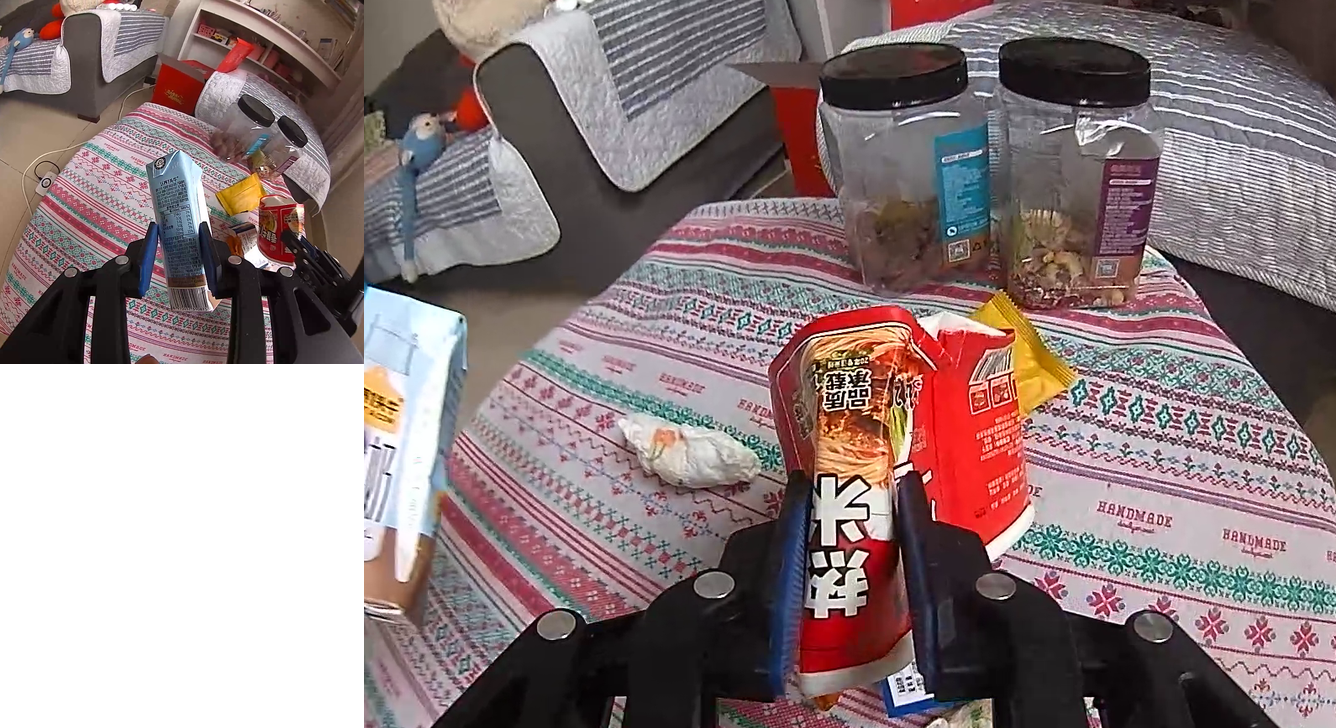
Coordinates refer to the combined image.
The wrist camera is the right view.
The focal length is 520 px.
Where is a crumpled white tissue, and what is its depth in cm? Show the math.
Pixel: (688, 455)
Edge pixels: (679, 488), (693, 426)
Size in the image = √((693 − 679)² + (488 − 426)²) = 64 px
True size ≈ 3.4 cm
Depth = focal length × true size ÷ size in the image = 520 × 3.4 ÷ 64 = 27.6 cm
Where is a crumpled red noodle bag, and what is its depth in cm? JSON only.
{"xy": [901, 400], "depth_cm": 11.8}
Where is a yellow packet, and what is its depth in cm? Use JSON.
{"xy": [1026, 359], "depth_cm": 28.9}
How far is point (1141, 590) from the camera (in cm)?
19.7
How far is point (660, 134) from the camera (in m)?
0.763
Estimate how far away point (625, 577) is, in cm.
24.3
